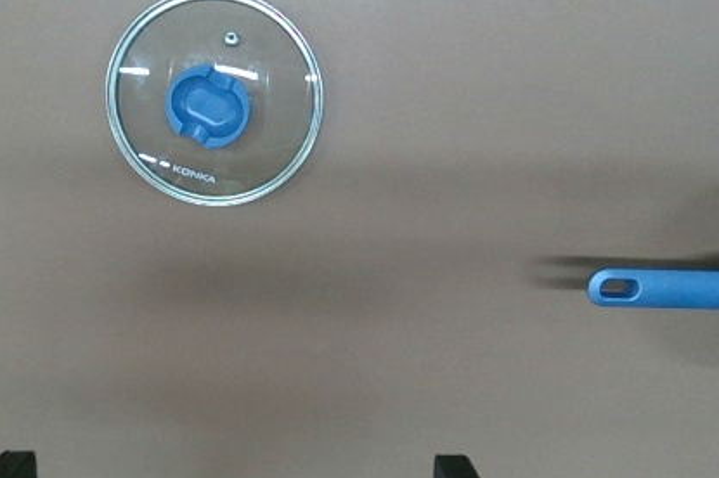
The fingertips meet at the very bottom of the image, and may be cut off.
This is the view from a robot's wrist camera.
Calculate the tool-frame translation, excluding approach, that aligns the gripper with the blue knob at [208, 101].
It's 1.7 inches to the left and 4.6 inches up in the gripper's frame.
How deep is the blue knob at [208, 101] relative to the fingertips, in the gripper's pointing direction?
Close to 13.8 inches.
